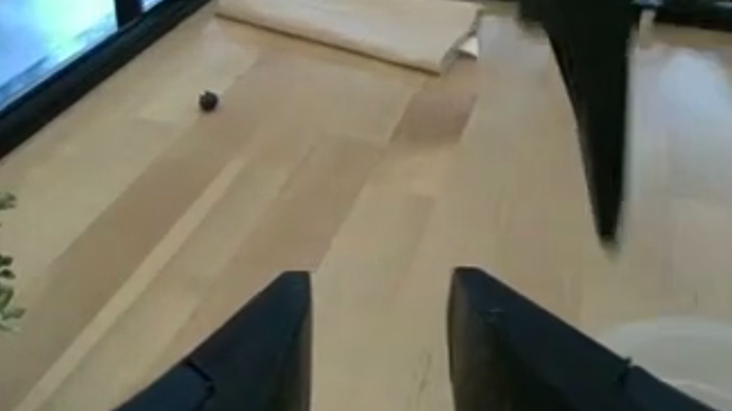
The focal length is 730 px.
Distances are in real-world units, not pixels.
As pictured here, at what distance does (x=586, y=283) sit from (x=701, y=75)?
32.7 cm

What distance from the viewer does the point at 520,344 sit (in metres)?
0.083

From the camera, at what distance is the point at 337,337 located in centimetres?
37.7

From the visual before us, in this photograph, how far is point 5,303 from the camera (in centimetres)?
21.3

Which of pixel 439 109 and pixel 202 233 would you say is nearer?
pixel 202 233

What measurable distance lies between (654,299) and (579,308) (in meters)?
0.044

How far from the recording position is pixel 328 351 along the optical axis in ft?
1.210

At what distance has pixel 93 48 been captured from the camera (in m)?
0.606

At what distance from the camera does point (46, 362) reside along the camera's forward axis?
349 mm

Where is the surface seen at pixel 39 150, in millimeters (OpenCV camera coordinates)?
(-233, -39, 502)

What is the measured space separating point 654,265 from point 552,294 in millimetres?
71

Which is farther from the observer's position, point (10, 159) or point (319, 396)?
point (10, 159)

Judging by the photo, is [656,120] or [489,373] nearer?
[489,373]

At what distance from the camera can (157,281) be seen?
40.1 centimetres

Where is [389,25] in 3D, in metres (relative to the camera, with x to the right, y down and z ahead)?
(0.020, -0.167, 0.679)

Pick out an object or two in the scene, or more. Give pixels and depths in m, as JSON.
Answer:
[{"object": "dark berry", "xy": [211, 102], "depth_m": 0.567}, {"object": "flat beige sheet", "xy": [351, 16], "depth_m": 0.695}]

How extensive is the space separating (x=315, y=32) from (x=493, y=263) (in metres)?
0.332

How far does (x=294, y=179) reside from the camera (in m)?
0.491
